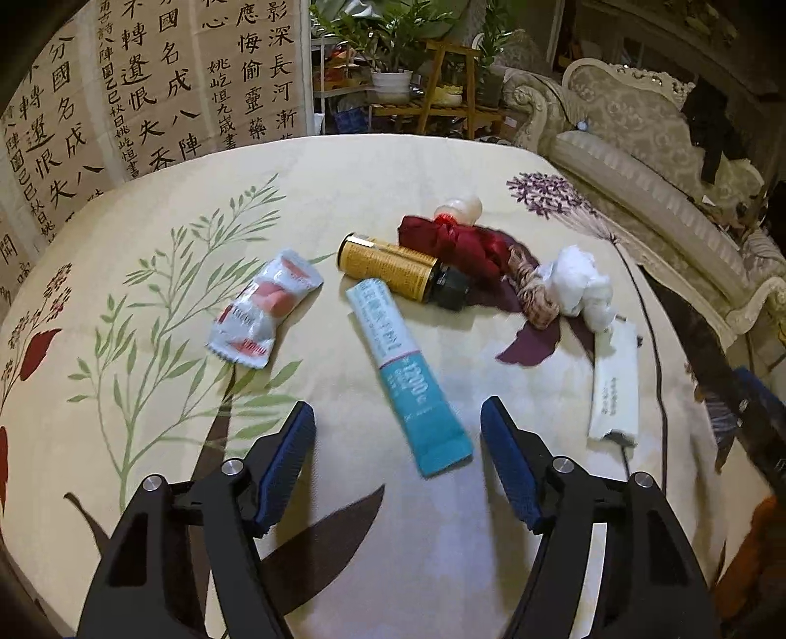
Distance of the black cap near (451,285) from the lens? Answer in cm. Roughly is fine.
15 cm
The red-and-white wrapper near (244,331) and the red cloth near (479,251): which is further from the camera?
the red cloth
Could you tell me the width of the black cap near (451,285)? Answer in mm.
17 mm
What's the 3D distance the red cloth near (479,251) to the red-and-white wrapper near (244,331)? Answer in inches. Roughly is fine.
5 in
